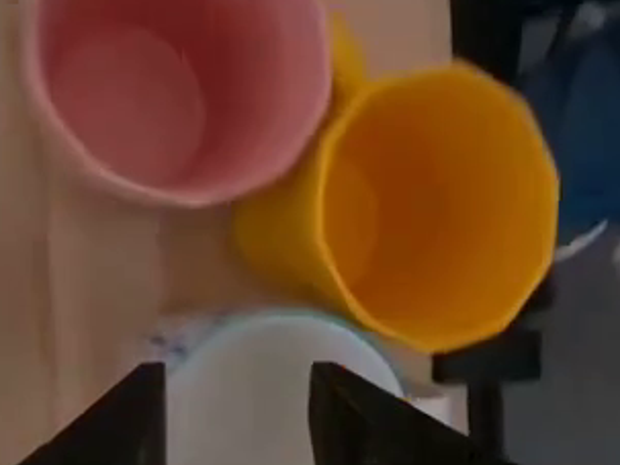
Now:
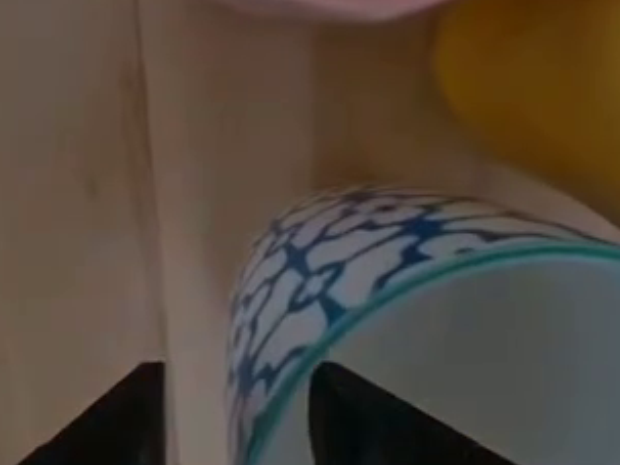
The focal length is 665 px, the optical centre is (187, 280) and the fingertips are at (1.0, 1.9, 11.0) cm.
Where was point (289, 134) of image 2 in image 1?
[145, 281]
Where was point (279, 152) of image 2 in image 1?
[138, 293]
